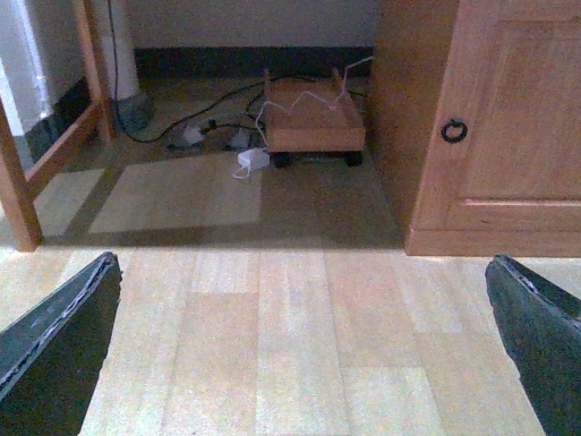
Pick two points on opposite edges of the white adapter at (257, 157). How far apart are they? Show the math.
Real span ≈ 8.0 cm
Edge pixels: (240, 164), (268, 154)
Span in the image = √((268 - 240)² + (164 - 154)²) = 30 px
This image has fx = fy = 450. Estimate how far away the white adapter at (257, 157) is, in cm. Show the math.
Depth = focal length × real span / span in the image = 450 × 8.0 / 30 = 120.0 cm
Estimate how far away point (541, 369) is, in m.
0.083
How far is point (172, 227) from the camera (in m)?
0.982
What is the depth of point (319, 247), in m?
0.923
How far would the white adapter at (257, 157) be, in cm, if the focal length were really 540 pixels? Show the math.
Depth = focal length × real span / span in the image = 540 × 8.0 / 30 = 144.0 cm
